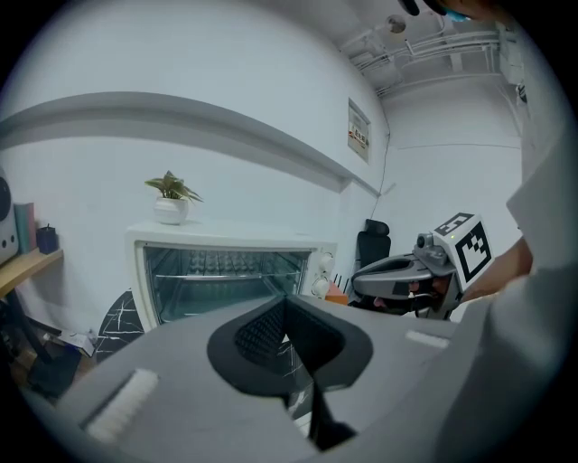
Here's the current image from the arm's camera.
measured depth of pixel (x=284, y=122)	64.1 centimeters
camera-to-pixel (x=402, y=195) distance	136.1 centimeters
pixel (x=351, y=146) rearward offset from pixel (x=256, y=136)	33.5 centimeters
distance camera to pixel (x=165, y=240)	15.8 centimeters
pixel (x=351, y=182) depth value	117.7 centimeters
